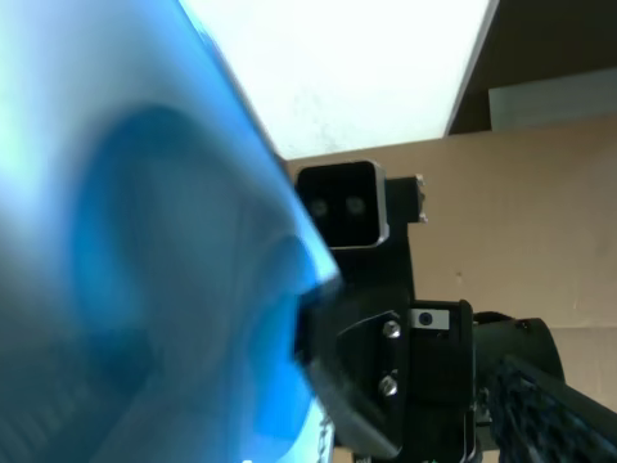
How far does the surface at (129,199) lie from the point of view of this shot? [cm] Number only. 5.6
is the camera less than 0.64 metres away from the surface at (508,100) Nope
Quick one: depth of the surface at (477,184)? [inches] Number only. 34.0
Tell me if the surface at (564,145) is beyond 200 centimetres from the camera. Nope
